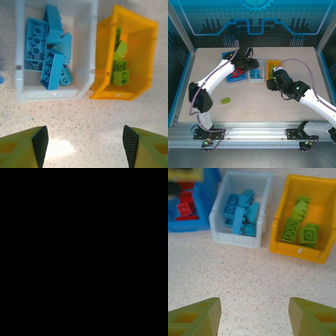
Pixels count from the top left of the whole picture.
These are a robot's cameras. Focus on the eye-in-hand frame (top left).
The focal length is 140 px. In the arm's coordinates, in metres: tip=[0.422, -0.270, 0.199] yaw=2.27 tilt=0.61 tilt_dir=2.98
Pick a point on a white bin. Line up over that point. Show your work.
White bin: pixel (47, 95)
Where the gripper would land: (43, 96)
Offset right in the image ≈ 0.006 m
Offset up in the image ≈ 0.003 m
Image right, in the arm's axes = (cos(yaw), sin(yaw)) = (cos(2.27), sin(2.27)) = (-0.644, 0.765)
Image up, in the arm's axes = (-sin(yaw), cos(yaw)) = (-0.765, -0.644)
Move = offset right × image right + offset up × image up = 0.006 × (-0.644, 0.765) + 0.003 × (-0.765, -0.644) = (-0.006, 0.003) m
Target = tip + move = (0.422, -0.270) + (-0.006, 0.003) = (0.416, -0.267) m
Distance to move = √((-0.006)² + 0.003²) = 0.007 m
Lined up already (within 0.02 m)? 0.007 < 0.02, so yes
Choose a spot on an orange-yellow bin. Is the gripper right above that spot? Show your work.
Orange-yellow bin: pixel (122, 95)
Where the gripper would land: (43, 96)
Offset right in the image ≈ 0.175 m
Offset up in the image ≈ -0.011 m
Image right, in the arm's axes = (cos(yaw), sin(yaw)) = (cos(2.27), sin(2.27)) = (-0.644, 0.765)
Image up, in the arm's axes = (-sin(yaw), cos(yaw)) = (-0.765, -0.644)
Move = offset right × image right + offset up × image up = 0.175 × (-0.644, 0.765) + (-0.011) × (-0.765, -0.644) = (-0.104, 0.141) m
Target = tip + move = (0.422, -0.270) + (-0.104, 0.141) = (0.318, -0.129) m
Distance to move = √((-0.104)² + 0.141²) = 0.175 m
Lined up (within 0.02 m)? 0.175 ≥ 0.02, so no
